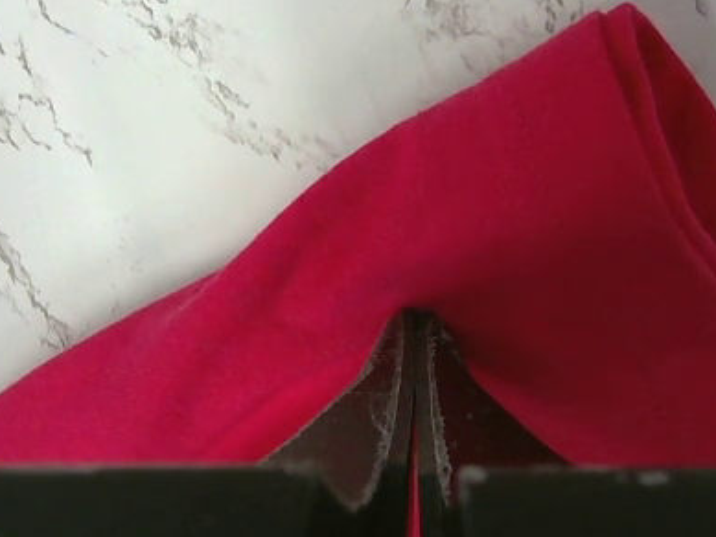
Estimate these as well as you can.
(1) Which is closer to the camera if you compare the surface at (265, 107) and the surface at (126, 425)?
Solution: The surface at (265, 107)
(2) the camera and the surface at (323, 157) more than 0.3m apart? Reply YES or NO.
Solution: NO
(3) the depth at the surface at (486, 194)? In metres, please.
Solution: 0.131m
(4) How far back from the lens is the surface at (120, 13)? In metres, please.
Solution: 0.180m
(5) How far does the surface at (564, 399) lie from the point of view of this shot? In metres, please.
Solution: 0.136m
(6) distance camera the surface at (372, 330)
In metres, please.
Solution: 0.154m
